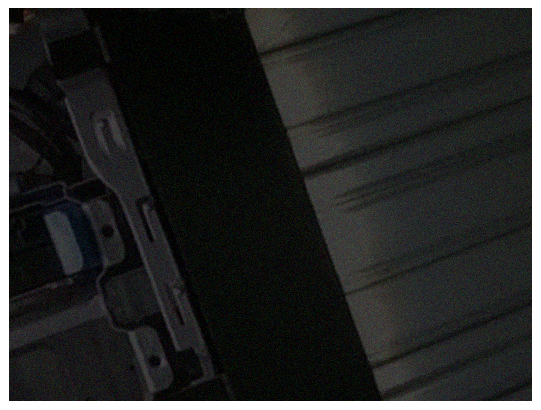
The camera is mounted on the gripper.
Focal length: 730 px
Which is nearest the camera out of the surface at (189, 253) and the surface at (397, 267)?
the surface at (189, 253)
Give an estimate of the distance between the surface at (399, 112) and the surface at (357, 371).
8.6 inches
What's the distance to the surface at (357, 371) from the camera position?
7.1 inches
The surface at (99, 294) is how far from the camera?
7.4 inches
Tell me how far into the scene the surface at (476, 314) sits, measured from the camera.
14.7 inches
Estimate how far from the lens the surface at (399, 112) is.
14.7 inches
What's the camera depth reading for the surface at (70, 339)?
13.0 inches
